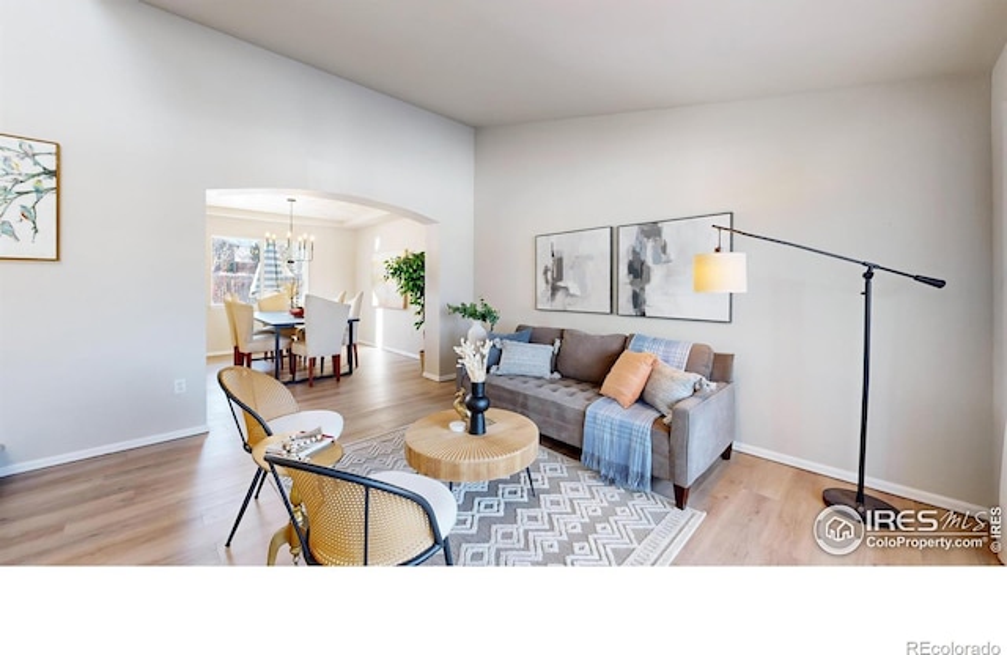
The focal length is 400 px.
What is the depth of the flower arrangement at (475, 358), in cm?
226.0
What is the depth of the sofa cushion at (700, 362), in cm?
307.4
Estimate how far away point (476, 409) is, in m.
2.27
